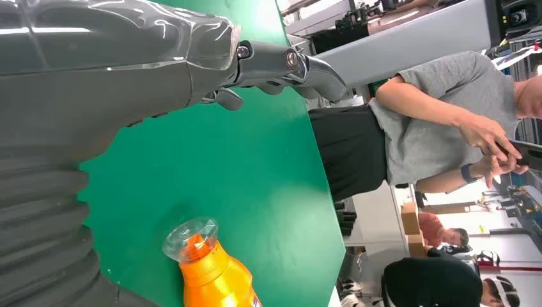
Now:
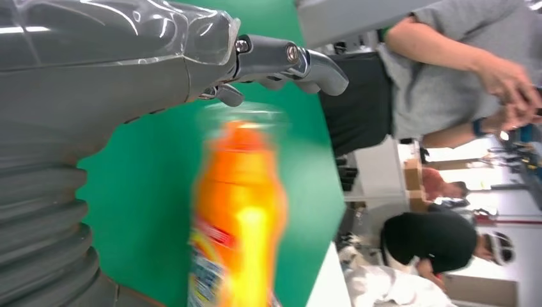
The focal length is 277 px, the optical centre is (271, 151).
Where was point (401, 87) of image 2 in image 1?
[393, 137]
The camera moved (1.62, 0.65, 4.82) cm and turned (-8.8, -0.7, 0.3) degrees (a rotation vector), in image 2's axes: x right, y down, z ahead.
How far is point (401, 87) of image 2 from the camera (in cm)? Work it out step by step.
Match in image 1: (393, 137)
Lens distortion: small
Corrected for the turn = (393, 137) rotated by (8.8, 0.7, -0.3) degrees = (399, 93)
Shift in y = 93 - 87 = 6 px, too small to triangulate
Depth: about 71.1 cm
